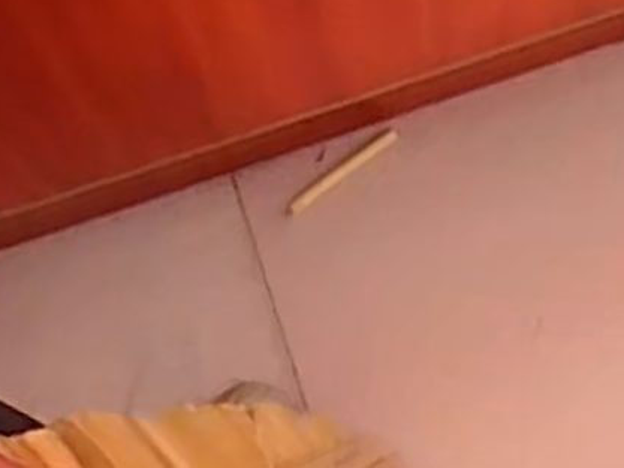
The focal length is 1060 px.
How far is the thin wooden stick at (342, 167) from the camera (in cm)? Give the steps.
Edge pixels: (286, 211), (397, 131)
True size ≈ 8.5 cm
Size in pixels = √((397 − 286)² + (211 − 131)²) = 137 px
Depth = focal length × true size ÷ size in pixels = 1060 × 8.5 ÷ 137 = 65.8 cm
